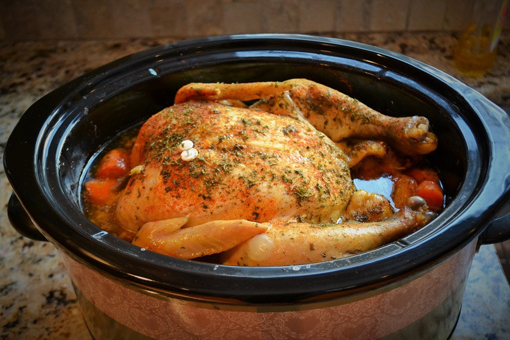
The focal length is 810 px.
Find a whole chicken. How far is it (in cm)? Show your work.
Location: (264, 175)
Edges: (128, 182), (435, 146)
Size in the image = sqrt((435 - 128)^2 + (182 - 146)^2) = 309 px
True size: about 23.4 cm
Depth = focal length * true size / size in the image = 810 * 23.4 / 309 = 61.3 cm
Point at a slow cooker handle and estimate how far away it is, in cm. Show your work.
Location: (22, 220)
Edges: (9, 199), (37, 240)
Size in the image = sqrt((37 - 9)^2 + (240 - 199)^2) = 50 px
True size: about 3.7 cm
Depth = focal length * true size / size in the image = 810 * 3.7 / 50 = 59.9 cm
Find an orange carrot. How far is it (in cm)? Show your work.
Location: (113, 164)
Edges: (96, 177), (128, 154)
Size in the image = sqrt((128 - 96)^2 + (177 - 154)^2) = 39 px
True size: about 3.3 cm
Depth = focal length * true size / size in the image = 810 * 3.3 / 39 = 68.5 cm
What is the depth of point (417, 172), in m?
0.67
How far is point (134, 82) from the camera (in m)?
0.69
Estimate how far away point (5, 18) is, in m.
0.99
